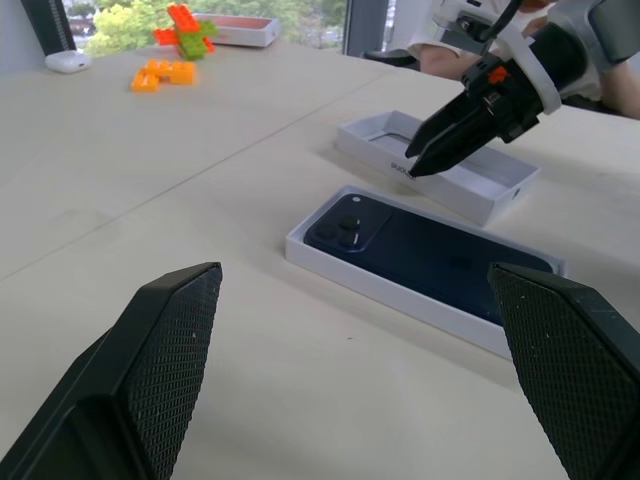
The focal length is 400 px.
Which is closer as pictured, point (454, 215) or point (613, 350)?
point (613, 350)

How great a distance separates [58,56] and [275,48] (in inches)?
13.50

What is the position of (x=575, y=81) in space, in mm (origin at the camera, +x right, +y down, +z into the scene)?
(174, -113, 269)

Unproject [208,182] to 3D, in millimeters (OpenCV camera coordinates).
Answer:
(-94, -53, 332)

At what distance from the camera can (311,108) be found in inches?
19.09

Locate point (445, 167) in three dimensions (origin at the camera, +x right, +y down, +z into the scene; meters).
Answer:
(0.098, -0.062, 0.312)

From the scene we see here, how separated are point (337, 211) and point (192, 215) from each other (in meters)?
0.11

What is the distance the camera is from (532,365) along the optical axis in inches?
3.26

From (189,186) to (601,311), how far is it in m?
0.30

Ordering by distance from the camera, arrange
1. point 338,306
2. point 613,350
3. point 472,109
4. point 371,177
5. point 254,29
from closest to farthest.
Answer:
1. point 613,350
2. point 338,306
3. point 472,109
4. point 371,177
5. point 254,29

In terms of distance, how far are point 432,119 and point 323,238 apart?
0.527ft

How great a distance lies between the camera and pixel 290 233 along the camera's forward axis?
26.4 cm

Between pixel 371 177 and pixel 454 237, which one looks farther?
pixel 371 177

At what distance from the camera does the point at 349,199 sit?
0.30m

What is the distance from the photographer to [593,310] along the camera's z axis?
0.07 meters

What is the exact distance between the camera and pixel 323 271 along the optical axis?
0.829ft

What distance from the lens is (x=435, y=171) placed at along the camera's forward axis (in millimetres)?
316

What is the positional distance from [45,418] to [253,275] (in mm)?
197

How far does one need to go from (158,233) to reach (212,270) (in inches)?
7.93

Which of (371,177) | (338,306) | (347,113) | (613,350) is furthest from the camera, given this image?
(347,113)

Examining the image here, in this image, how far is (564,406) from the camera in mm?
72

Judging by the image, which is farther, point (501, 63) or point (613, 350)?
point (501, 63)

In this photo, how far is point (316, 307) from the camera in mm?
234
